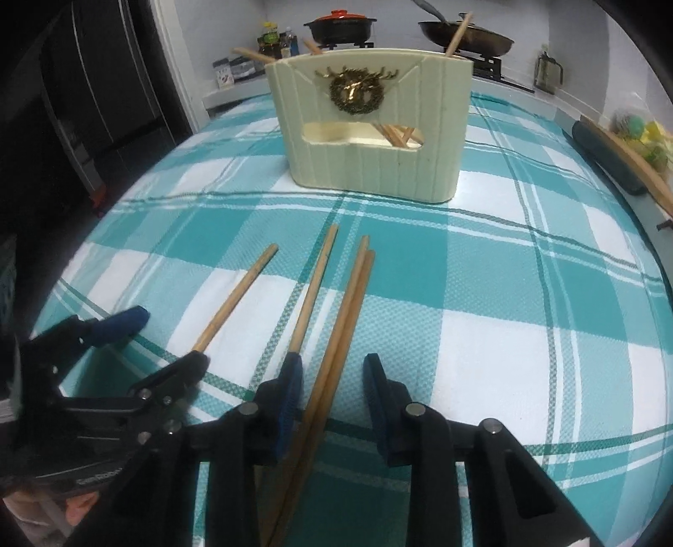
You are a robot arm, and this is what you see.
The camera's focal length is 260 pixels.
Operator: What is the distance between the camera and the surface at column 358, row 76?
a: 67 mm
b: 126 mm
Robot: b
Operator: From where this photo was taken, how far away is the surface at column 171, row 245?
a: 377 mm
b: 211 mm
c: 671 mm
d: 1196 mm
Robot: b
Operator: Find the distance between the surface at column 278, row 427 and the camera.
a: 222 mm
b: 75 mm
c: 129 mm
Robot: b
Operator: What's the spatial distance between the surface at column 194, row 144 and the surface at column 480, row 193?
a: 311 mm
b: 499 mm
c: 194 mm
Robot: b
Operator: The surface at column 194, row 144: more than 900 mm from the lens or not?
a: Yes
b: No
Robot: b
